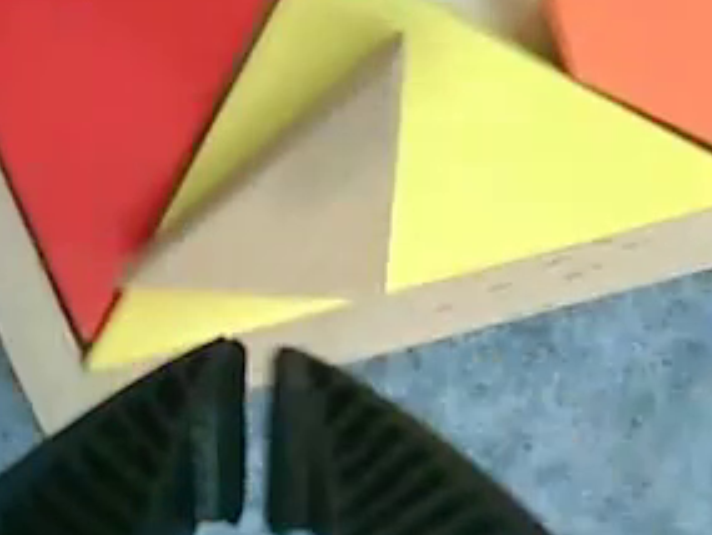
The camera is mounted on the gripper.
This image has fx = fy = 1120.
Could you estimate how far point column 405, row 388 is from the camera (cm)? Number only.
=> 17.2
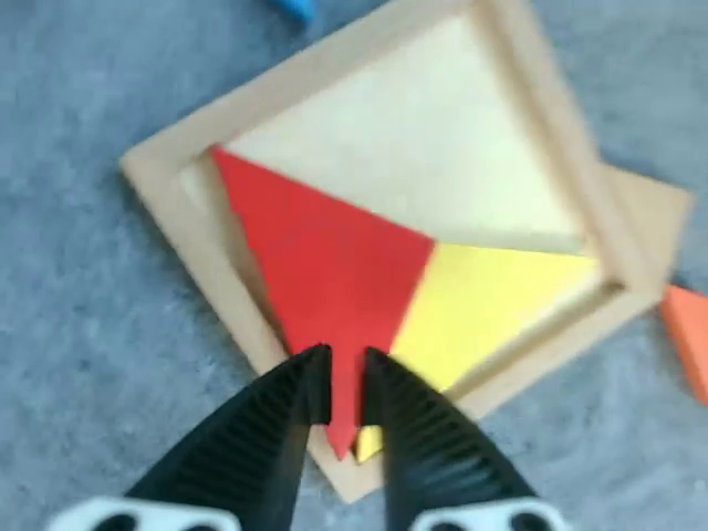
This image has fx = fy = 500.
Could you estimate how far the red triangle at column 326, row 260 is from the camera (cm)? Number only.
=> 14.2
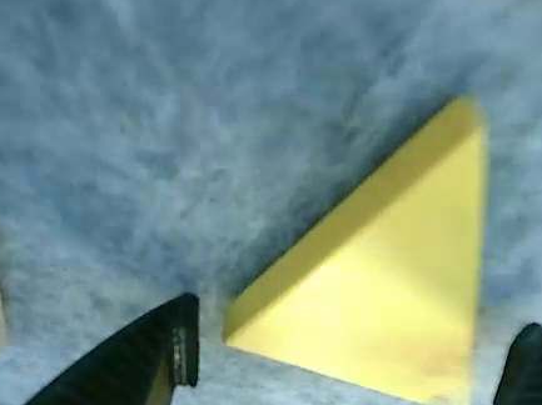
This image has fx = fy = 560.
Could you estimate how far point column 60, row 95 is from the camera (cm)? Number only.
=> 7.9
